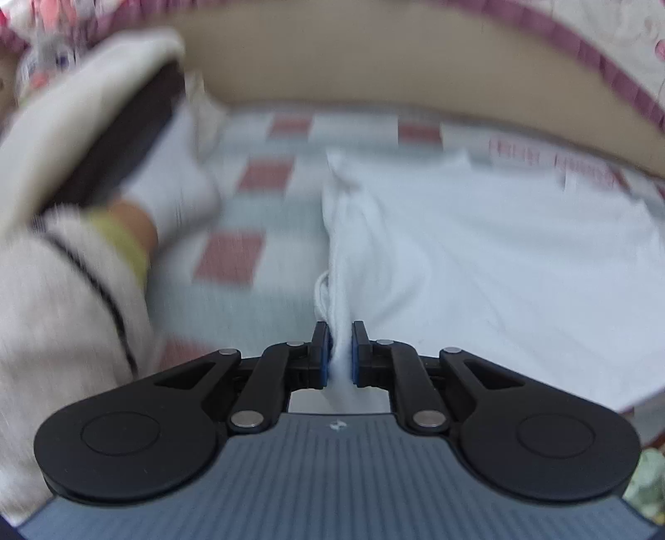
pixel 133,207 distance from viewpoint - 9.6 in
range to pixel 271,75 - 17.3 in
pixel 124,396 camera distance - 2.4 in
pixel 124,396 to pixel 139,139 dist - 13.6 in
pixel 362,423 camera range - 2.5 in
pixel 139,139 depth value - 11.5 in
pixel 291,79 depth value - 17.5 in
